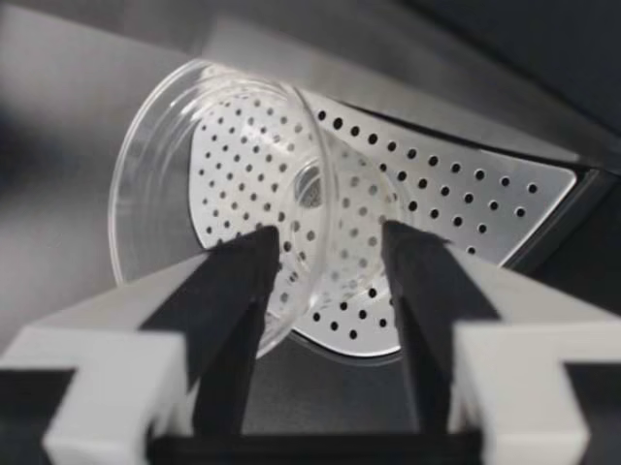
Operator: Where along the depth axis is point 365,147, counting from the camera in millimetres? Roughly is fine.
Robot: 234 mm.
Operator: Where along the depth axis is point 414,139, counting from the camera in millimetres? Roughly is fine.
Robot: 221 mm.
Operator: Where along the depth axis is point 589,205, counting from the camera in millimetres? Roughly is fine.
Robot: 197 mm.
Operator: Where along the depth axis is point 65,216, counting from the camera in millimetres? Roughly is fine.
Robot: 404 mm.
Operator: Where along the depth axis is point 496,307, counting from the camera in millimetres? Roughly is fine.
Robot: 70 mm.
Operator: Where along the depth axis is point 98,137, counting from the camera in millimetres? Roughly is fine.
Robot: 388 mm.
